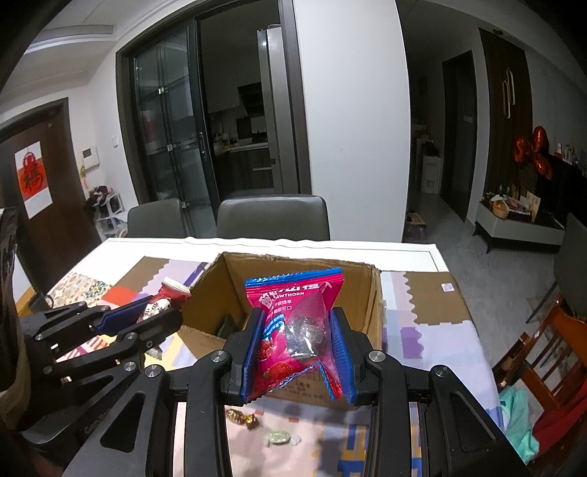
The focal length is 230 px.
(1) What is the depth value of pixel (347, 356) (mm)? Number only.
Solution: 76
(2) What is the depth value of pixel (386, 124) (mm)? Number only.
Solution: 1024
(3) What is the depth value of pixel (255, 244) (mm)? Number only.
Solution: 660
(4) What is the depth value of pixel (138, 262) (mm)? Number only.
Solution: 644
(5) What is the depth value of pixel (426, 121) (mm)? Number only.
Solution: 2747
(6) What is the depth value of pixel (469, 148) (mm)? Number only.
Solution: 1865
